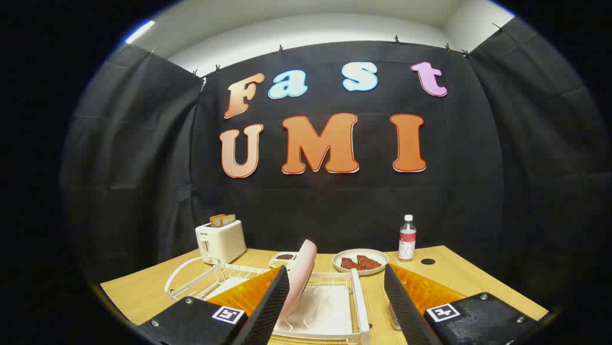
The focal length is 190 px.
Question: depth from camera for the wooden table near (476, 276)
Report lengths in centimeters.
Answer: 29.3 centimeters

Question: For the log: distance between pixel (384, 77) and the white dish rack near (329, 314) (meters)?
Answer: 1.084 meters

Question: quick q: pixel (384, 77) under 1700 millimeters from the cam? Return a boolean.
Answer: True

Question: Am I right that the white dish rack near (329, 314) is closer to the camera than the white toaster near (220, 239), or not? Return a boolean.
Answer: True

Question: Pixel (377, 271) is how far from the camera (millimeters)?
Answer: 476 millimeters

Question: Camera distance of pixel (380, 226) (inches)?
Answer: 29.4 inches

